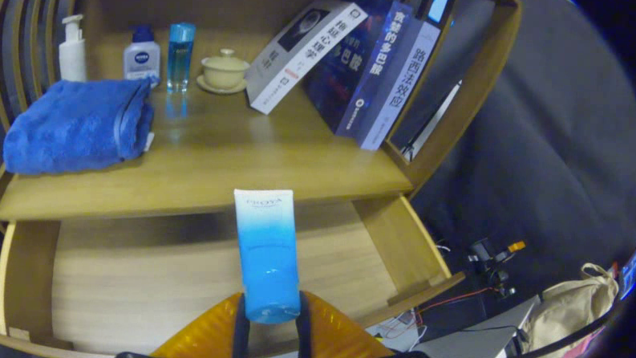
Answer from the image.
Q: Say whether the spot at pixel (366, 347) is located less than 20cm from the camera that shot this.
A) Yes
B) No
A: A
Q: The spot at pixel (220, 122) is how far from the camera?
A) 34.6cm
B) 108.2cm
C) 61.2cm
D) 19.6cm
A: A
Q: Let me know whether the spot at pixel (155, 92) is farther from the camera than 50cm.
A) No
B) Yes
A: A
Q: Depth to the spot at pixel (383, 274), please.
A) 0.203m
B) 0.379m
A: B
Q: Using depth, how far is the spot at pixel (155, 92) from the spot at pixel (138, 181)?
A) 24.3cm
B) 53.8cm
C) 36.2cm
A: A
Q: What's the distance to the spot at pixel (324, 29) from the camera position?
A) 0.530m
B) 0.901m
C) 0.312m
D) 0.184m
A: C
